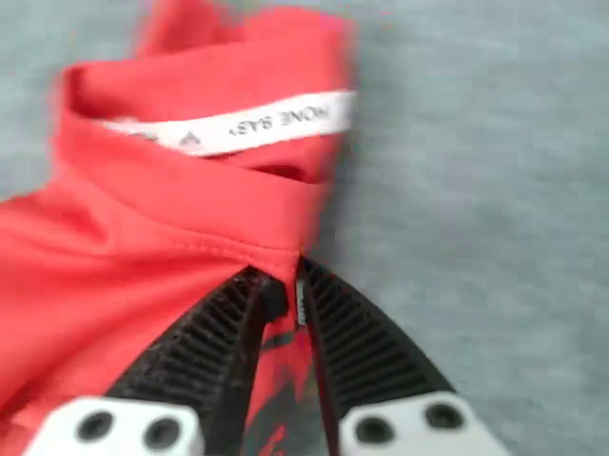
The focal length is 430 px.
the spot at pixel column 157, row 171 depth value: 14cm
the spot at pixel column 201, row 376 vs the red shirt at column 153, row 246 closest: the spot at pixel column 201, row 376
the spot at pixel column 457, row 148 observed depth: 15cm
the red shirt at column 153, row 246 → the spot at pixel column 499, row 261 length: 12cm
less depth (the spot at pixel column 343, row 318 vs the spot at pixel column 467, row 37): the spot at pixel column 343, row 318
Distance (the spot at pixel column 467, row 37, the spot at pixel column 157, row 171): 11cm
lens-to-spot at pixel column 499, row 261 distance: 16cm
